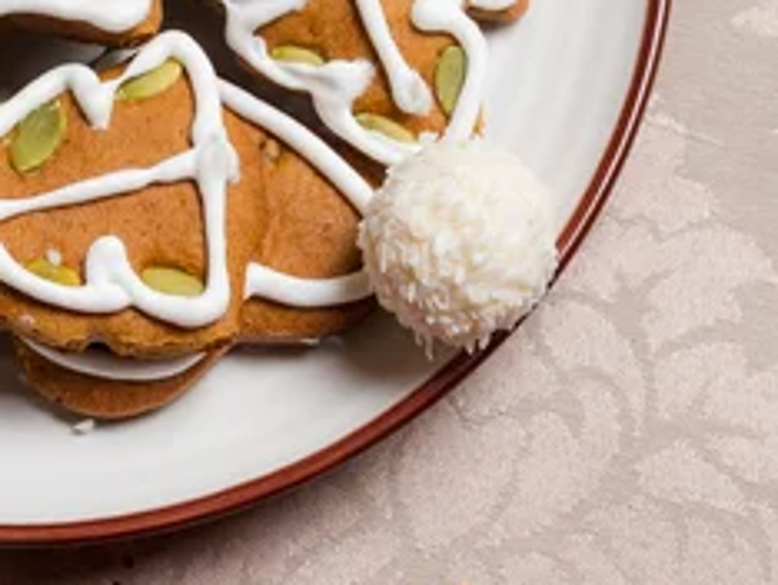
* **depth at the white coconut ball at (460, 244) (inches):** 17.4
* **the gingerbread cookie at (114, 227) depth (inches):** 17.8
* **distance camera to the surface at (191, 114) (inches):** 18.0
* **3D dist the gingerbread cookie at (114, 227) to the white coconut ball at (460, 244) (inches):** 2.0
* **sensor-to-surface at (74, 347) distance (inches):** 17.8
